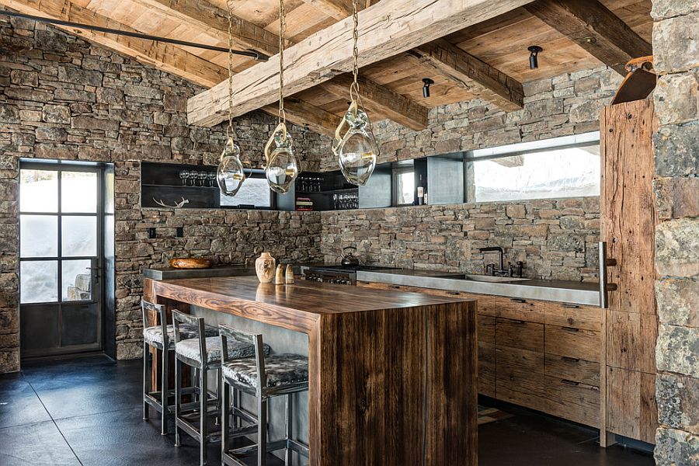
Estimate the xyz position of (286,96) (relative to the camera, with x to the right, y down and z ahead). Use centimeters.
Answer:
(-64, -138, 596)

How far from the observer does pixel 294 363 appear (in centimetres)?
322

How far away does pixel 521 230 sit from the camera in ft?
17.5

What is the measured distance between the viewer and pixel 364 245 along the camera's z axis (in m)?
7.30

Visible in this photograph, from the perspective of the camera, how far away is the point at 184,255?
7.05 metres

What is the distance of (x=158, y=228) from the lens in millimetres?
6914

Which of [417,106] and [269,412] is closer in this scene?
[269,412]

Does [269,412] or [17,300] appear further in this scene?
[17,300]

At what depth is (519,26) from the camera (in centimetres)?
430

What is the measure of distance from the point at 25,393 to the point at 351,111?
4075 millimetres

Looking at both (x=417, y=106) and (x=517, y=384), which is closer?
(x=517, y=384)

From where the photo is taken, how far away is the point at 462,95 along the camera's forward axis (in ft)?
19.0

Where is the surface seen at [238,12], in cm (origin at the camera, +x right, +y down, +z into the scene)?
(-101, -199, 534)

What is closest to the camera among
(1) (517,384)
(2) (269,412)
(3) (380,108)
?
(2) (269,412)

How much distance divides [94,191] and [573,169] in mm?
5237

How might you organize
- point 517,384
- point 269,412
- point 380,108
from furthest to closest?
point 380,108
point 517,384
point 269,412

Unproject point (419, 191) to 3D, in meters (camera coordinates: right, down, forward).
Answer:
(0.76, -0.45, 6.47)

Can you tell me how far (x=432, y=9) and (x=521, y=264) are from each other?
252 cm

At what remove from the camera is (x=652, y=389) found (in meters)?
3.59

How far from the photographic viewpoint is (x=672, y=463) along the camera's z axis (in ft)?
7.49

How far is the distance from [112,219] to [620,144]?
5321mm

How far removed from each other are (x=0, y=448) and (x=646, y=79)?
15.7ft

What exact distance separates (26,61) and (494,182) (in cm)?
505
